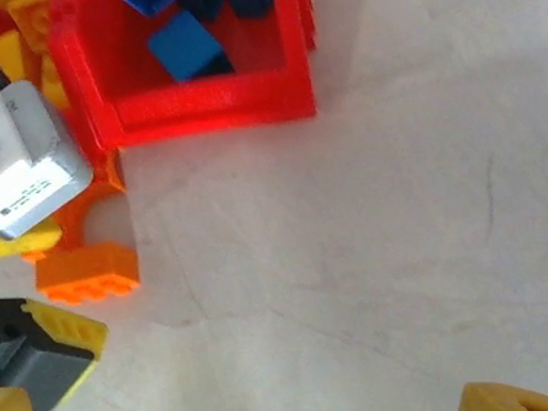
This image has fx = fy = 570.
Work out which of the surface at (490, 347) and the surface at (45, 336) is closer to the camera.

surface at (45, 336)

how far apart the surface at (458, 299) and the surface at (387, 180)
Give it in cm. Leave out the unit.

6.9

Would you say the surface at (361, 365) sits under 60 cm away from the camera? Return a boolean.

True

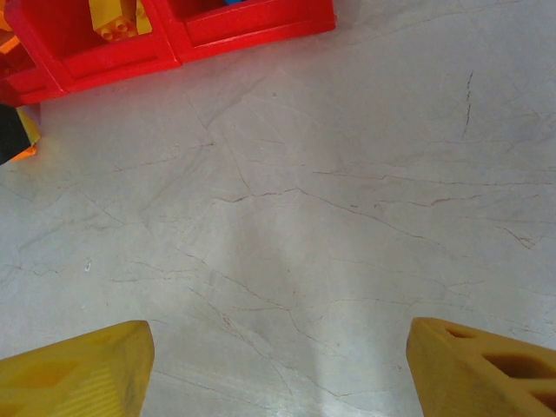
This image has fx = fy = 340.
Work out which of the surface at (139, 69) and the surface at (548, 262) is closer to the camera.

surface at (548, 262)

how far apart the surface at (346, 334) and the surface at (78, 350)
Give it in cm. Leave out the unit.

18.3

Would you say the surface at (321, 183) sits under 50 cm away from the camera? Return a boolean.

True

